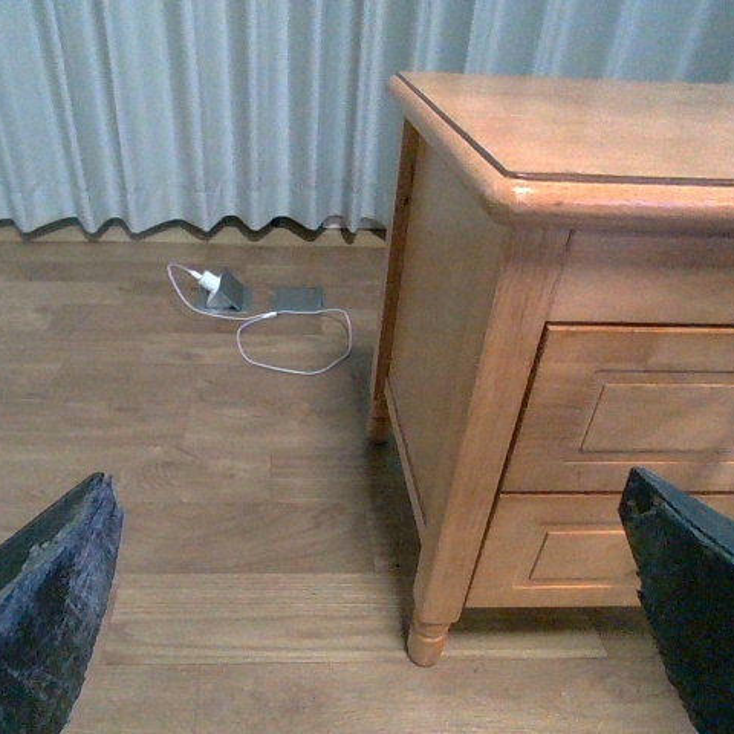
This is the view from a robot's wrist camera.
1. How far is the drawer at (672, 401) from me, looking through this camera? Round it.
0.43 m, roughly.
2. Must the jaws be moved left so they line up with the drawer at (672, 401)?
No
